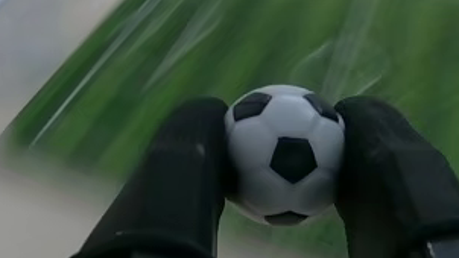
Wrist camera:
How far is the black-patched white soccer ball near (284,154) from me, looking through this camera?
~8.6 cm
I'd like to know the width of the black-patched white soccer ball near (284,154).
~1.6 cm
